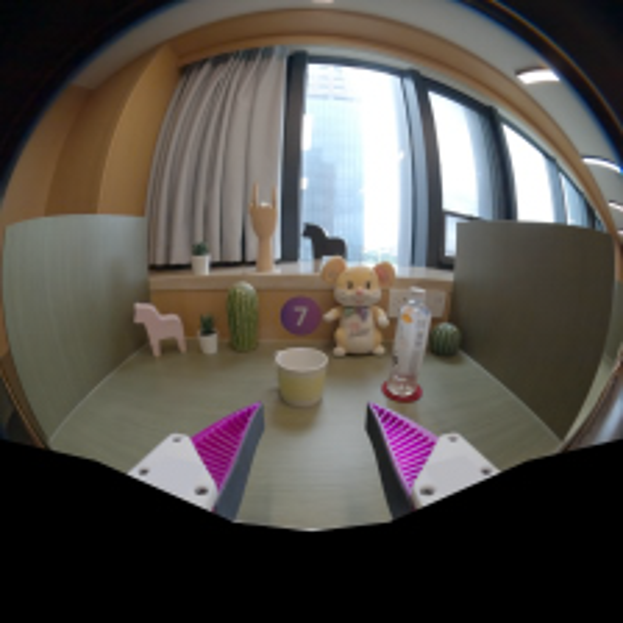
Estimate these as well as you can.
distance from camera to the surface at (x=304, y=390) (meters):
0.412
depth excess of the surface at (x=346, y=120) over the surface at (x=168, y=257) (meters):
0.212
the surface at (x=146, y=193) vs the surface at (x=179, y=346) farther:
surface at (x=146, y=193)
true distance the surface at (x=146, y=193) to the surface at (x=404, y=357) (meters):
1.250
the surface at (x=404, y=357) z distance from camera (meters):
0.426
depth reading for the surface at (x=365, y=120) (meters):
1.078
